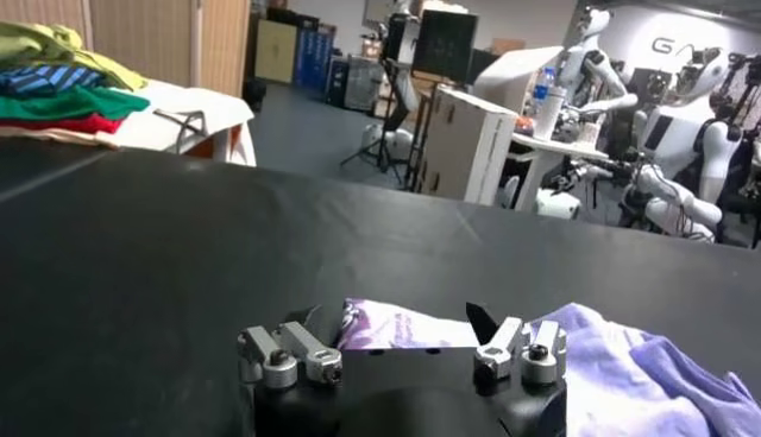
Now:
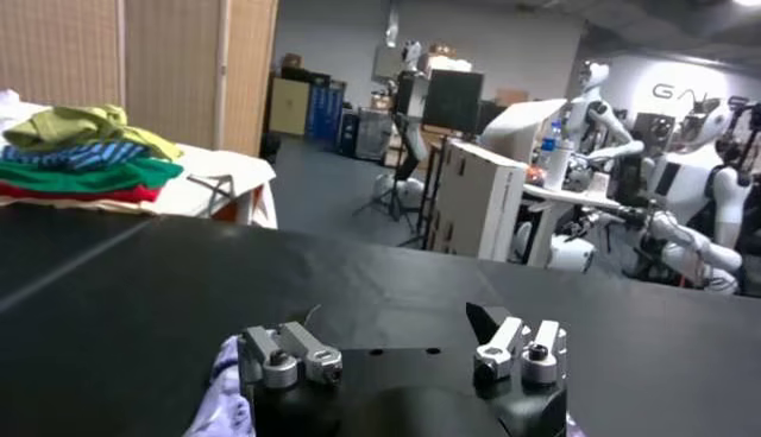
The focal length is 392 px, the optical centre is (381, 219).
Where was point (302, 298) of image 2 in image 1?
[270, 234]
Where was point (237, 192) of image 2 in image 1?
[210, 130]
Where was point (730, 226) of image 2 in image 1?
[715, 180]
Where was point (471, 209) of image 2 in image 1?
[458, 158]
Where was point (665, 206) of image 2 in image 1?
[653, 159]
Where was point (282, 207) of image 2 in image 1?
[265, 153]
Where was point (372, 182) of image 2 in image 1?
[361, 132]
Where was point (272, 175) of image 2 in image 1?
[251, 115]
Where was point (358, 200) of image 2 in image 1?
[345, 150]
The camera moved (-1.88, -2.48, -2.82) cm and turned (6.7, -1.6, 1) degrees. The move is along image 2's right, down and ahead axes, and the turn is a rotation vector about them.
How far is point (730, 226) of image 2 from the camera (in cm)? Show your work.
Same point in image 1: (715, 180)
Lens distortion: small
Corrected for the turn = (715, 180) rotated by (-6.7, 1.6, -1) degrees = (732, 220)
Disparity in y = 220 - 226 = -6 px, too small to triangulate
Estimated depth ≈ 166.7 cm
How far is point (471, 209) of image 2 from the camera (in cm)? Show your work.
Same point in image 1: (458, 158)
Lens distortion: small
Corrected for the turn = (458, 158) rotated by (-6.7, 1.6, -1) degrees = (468, 203)
Disparity in y = 203 - 209 = -6 px, too small to triangulate
Estimated depth ≈ 152.1 cm
